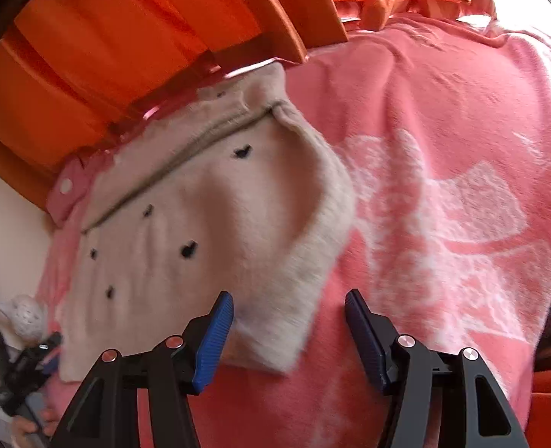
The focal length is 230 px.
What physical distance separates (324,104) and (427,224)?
227 millimetres

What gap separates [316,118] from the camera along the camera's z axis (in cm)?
28.4

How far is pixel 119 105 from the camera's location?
490 millimetres

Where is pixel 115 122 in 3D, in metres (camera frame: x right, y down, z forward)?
(-0.482, -0.309, 0.532)

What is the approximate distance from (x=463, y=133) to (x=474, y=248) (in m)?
0.157

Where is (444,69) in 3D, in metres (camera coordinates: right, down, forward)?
(0.283, -0.273, 0.252)

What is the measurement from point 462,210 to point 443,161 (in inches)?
2.41

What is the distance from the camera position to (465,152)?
182 mm

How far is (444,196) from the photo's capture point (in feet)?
0.548

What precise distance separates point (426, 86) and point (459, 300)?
0.303 meters

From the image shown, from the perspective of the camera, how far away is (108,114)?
0.497 meters

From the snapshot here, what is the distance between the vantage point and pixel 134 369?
2.44 inches

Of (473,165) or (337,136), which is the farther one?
(337,136)

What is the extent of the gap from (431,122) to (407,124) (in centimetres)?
3.3

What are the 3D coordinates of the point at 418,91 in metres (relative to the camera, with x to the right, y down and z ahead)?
(0.199, -0.193, 0.246)

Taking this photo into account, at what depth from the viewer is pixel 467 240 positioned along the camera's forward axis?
14.0 cm

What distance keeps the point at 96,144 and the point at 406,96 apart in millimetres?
797

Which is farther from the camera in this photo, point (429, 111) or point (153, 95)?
point (153, 95)

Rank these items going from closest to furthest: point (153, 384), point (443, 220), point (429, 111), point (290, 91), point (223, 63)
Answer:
point (153, 384) → point (443, 220) → point (429, 111) → point (290, 91) → point (223, 63)

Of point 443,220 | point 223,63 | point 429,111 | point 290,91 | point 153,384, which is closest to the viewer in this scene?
point 153,384

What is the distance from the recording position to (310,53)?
15.96 inches

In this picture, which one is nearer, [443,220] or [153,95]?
[443,220]

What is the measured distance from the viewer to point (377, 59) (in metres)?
0.309
